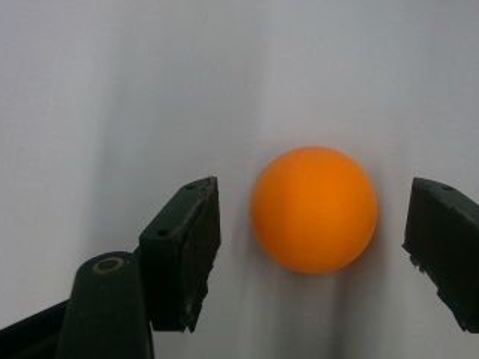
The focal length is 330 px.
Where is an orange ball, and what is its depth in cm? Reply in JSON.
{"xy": [313, 208], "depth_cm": 8.9}
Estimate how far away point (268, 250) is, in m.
0.10
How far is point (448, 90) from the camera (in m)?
0.13
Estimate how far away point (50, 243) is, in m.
0.13
